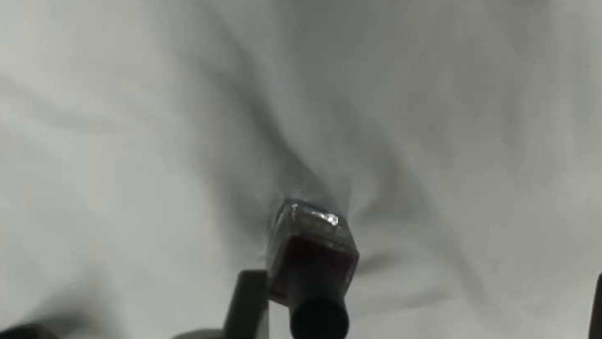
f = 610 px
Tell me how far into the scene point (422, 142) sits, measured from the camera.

9.5 inches

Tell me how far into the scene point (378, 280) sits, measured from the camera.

9.9 inches

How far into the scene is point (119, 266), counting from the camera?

9.7 inches

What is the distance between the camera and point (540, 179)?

9.7 inches

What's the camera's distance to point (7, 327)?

9.9 inches

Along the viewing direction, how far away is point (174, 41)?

9.0 inches

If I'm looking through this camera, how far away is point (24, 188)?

9.4 inches

